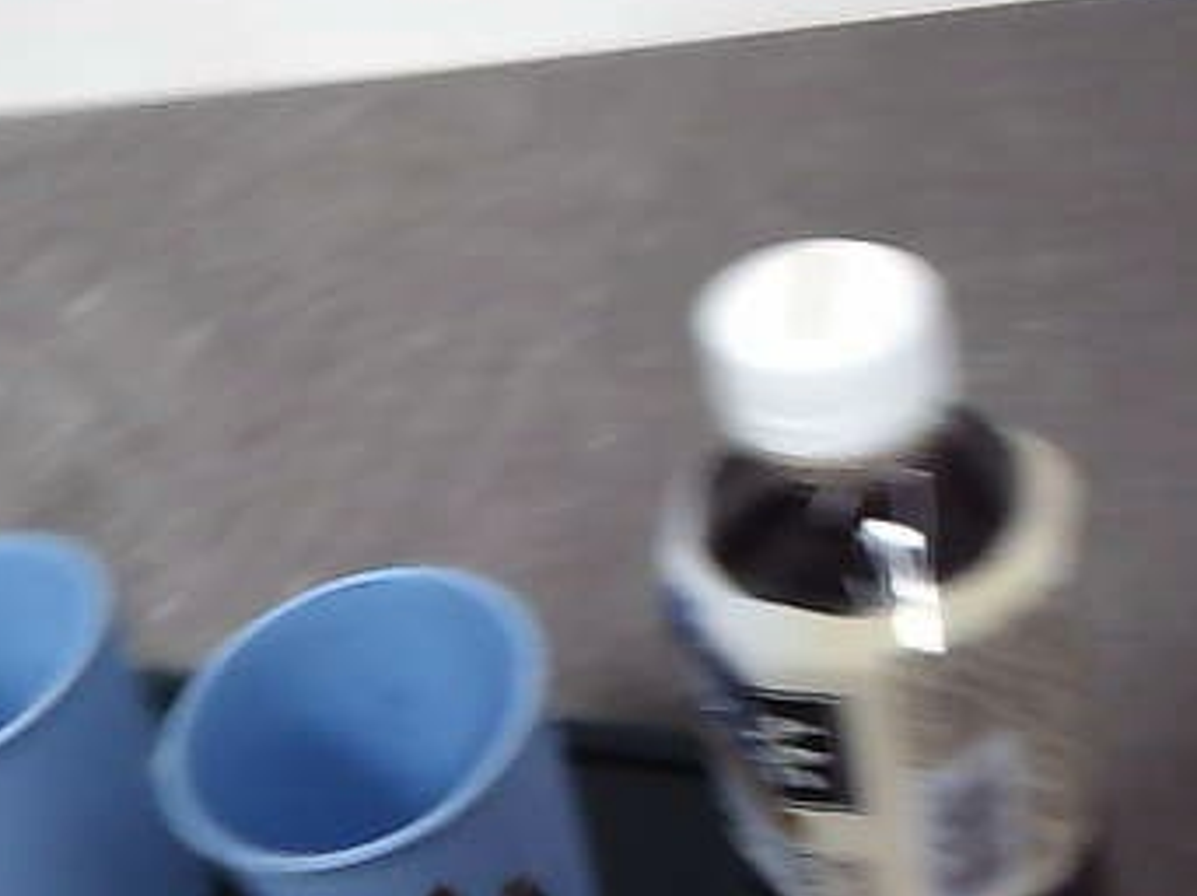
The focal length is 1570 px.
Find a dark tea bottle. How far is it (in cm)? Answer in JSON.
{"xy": [873, 547], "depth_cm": 22.7}
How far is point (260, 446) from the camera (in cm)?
59.8
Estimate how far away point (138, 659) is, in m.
0.529
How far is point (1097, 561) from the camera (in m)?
0.445
